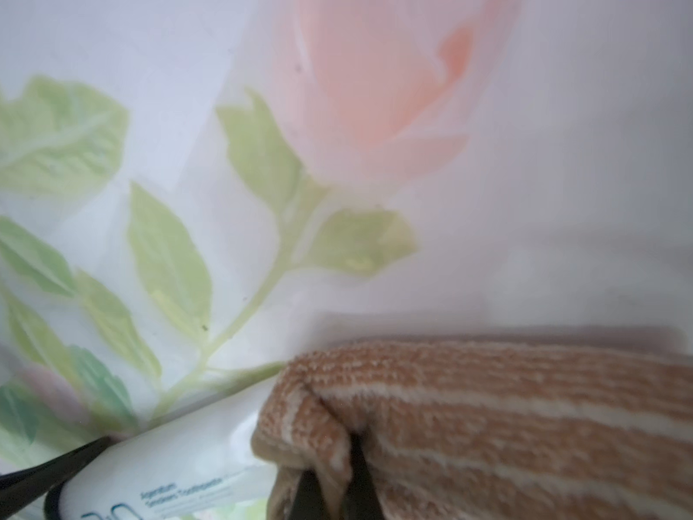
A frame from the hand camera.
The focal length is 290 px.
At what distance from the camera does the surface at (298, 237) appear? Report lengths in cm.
7.7 cm.
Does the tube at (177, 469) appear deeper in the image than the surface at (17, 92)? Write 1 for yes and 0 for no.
1
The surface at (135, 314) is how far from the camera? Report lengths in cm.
10.2 cm.
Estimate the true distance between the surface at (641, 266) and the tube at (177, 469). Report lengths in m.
0.148 m.
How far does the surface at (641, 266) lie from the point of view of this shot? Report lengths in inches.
2.6 in.
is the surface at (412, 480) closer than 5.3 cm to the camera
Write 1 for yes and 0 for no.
0
